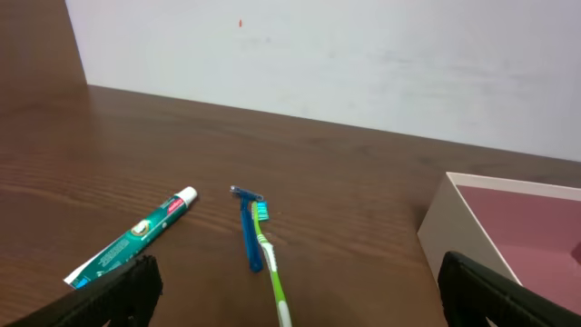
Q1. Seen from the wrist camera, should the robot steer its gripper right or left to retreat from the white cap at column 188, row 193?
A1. right

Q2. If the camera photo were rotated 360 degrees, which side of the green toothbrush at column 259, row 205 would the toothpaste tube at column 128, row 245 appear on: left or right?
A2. left

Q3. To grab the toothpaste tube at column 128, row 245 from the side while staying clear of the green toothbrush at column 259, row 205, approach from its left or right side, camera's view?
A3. left

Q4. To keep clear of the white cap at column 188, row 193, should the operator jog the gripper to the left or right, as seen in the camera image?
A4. right

